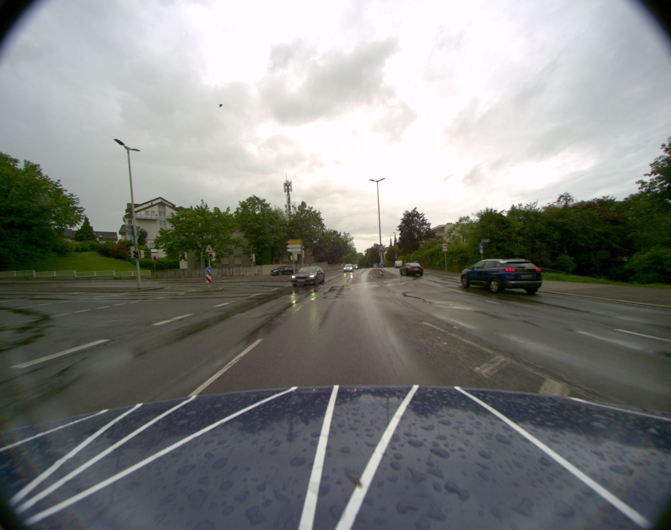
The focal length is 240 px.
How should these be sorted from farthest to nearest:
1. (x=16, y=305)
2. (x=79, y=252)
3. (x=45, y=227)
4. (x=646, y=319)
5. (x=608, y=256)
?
(x=79, y=252), (x=45, y=227), (x=608, y=256), (x=16, y=305), (x=646, y=319)

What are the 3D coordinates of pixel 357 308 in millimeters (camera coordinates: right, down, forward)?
(799, 1538, 8889)

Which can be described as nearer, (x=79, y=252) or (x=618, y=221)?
(x=618, y=221)

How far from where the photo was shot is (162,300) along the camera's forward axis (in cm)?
1285

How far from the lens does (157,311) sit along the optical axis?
9.59 m

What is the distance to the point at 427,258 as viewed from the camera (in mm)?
39034

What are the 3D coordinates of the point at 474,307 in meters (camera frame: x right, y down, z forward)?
(4.95, 1.42, 8.48)

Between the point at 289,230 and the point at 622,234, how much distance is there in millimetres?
42996

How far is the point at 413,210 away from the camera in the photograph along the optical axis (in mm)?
61638

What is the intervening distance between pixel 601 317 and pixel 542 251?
2242 cm

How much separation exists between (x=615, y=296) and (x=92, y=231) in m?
103

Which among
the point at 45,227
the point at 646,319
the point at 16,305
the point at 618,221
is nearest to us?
the point at 646,319

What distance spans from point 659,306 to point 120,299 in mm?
23328

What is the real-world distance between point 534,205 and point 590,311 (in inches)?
941

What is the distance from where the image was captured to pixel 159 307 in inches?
418

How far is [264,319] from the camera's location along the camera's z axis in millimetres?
7654

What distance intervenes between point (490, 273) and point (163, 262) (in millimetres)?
60555

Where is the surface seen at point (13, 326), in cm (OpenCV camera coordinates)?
(-1033, 190, 753)

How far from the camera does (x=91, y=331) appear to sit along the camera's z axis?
674cm

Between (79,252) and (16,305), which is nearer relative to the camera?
(16,305)

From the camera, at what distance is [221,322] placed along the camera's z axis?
7404mm

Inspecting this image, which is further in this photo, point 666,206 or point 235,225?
point 235,225

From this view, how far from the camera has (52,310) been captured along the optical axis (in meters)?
10.3
